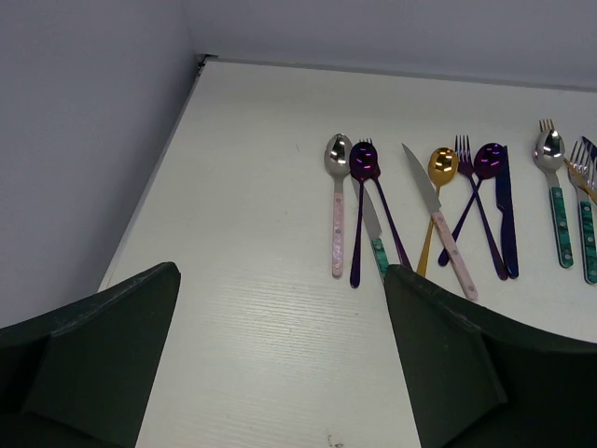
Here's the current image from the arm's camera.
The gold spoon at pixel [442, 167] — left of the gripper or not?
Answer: No.
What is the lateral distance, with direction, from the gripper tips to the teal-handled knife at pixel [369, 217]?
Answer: 3.9in right.
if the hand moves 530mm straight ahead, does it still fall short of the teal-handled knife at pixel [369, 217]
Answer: No.
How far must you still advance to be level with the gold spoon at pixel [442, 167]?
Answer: About 11.3in.
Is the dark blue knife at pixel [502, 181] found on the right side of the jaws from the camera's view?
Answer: Yes.
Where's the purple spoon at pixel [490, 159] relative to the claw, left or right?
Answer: Right.
